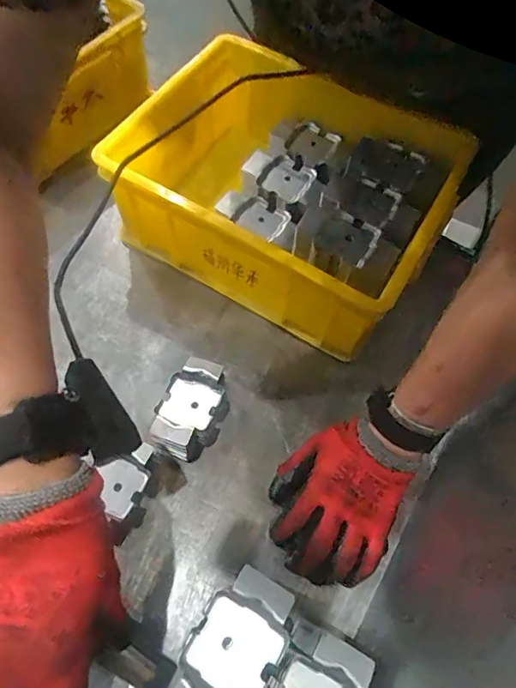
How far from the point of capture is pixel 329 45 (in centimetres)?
54.8

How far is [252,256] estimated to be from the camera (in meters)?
0.47

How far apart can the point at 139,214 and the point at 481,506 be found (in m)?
0.42

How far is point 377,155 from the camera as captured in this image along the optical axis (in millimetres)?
559

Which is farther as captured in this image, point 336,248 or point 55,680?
point 336,248

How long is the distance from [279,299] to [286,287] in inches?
1.12

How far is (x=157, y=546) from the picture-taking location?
1.435ft

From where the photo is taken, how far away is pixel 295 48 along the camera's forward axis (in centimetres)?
54.9

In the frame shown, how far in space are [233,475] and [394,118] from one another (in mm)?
443

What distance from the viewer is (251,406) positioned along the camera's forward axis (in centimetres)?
50.8

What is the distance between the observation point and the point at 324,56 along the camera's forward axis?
0.55m

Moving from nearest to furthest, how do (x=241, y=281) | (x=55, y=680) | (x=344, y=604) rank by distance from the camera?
(x=55, y=680), (x=344, y=604), (x=241, y=281)

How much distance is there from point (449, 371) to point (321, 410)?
169mm

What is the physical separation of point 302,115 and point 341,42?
0.09 m

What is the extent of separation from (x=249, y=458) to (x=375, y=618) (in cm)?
17.6

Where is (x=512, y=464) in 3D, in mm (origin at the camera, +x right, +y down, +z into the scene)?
(166, 79, 315)

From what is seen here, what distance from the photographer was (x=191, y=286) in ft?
1.87

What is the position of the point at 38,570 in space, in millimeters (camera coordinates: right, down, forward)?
(-116, 119, 254)

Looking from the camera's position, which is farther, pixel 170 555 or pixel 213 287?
pixel 213 287

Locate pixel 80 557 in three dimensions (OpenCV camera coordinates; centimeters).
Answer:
(-9.7, 11.6, 26.2)

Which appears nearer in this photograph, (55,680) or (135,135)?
(55,680)

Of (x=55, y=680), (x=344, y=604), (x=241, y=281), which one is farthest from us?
(x=241, y=281)

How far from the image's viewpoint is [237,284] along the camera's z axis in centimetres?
53.4
